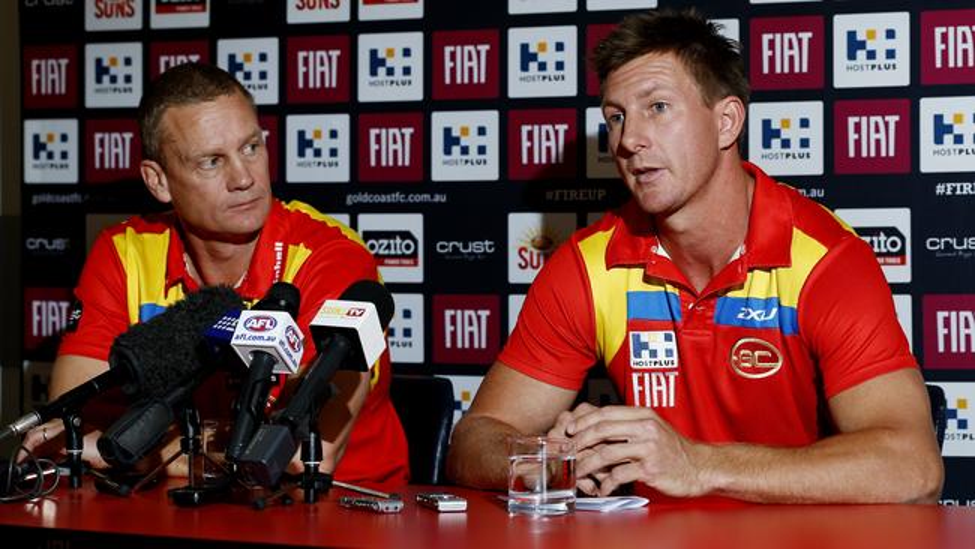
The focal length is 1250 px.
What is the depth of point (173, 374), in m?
1.837
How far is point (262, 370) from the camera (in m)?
1.690
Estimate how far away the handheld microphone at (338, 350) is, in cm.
170.6
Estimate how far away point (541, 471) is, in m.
1.822
